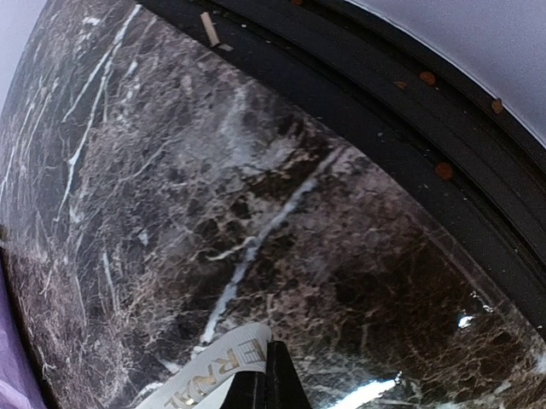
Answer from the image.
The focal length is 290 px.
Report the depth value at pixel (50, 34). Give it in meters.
0.239 m
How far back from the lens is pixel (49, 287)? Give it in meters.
0.221 m
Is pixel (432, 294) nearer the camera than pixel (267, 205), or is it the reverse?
pixel (432, 294)
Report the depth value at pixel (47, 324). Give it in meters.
0.234 m
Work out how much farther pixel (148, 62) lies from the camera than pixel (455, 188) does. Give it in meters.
0.053 m
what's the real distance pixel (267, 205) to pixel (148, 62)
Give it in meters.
0.115 m
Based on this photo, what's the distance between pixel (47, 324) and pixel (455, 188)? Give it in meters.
0.361 m
